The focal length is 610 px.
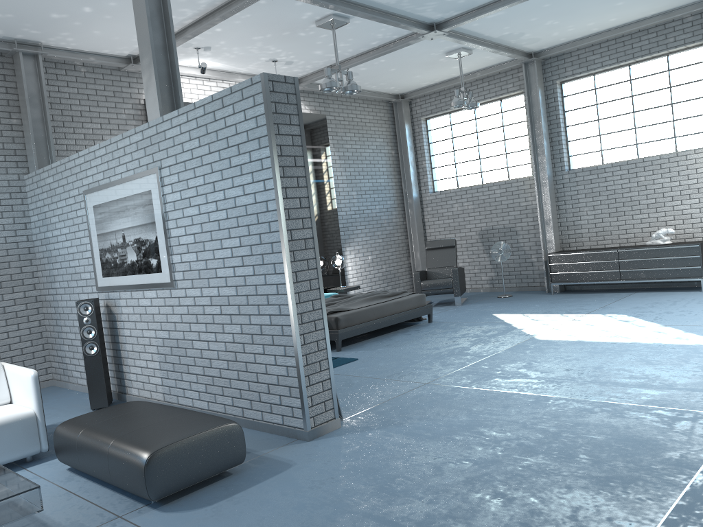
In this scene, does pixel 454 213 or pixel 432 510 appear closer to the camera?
pixel 432 510

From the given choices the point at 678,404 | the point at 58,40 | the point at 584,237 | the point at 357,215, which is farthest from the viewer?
the point at 357,215

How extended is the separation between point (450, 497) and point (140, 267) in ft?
11.7

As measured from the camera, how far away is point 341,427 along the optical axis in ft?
14.4

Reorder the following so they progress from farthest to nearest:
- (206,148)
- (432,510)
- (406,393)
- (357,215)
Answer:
1. (357,215)
2. (406,393)
3. (206,148)
4. (432,510)

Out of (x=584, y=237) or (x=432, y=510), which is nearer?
(x=432, y=510)

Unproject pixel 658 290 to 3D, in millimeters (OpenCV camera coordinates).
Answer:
(4589, 405, 9095)

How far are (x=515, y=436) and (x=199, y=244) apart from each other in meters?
2.72

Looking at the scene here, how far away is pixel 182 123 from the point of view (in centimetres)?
476

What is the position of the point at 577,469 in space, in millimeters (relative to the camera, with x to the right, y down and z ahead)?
(1190, 1082, 3203)

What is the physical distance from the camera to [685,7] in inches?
335

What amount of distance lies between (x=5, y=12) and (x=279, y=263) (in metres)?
4.41

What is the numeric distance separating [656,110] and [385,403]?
713cm

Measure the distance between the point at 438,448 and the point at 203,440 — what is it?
55.5 inches

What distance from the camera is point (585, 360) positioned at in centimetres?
545

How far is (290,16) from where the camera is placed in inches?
282

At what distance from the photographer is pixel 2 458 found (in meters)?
4.22

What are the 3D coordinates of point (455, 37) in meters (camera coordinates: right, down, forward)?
(1.45, -3.15, 8.48)

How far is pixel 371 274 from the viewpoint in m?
11.5

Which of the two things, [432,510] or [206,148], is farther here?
[206,148]

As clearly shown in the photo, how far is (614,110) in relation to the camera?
31.9ft

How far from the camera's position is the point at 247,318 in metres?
4.47

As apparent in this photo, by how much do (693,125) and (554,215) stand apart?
7.81 feet
